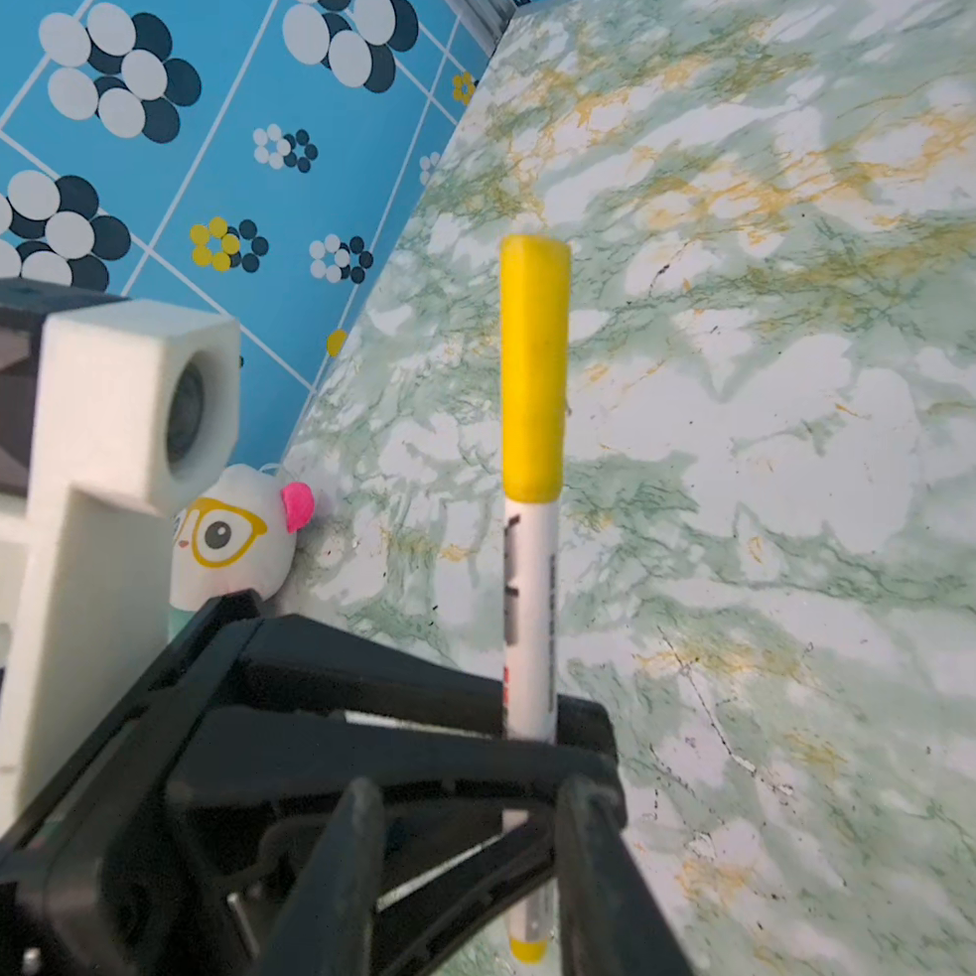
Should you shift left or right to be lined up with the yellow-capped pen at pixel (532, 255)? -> right
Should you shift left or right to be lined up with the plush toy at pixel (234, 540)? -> left
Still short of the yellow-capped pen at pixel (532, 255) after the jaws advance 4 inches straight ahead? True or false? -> false
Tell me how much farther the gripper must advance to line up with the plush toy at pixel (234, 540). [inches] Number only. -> 13.8
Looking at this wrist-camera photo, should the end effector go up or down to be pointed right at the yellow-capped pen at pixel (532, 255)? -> up
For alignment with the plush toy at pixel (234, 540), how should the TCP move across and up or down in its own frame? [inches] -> left: 6.4 / down: 7.8
